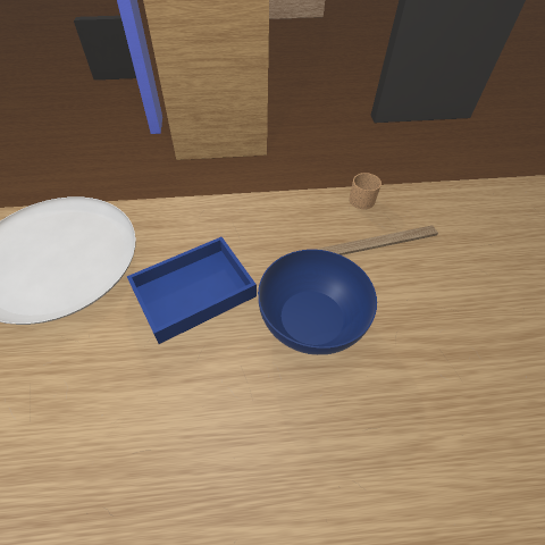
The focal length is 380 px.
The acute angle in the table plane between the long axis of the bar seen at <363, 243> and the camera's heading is 72°.
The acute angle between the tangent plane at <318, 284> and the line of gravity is 50°.
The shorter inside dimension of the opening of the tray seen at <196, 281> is 9.2 cm.
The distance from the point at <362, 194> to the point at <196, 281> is 30.5 cm.
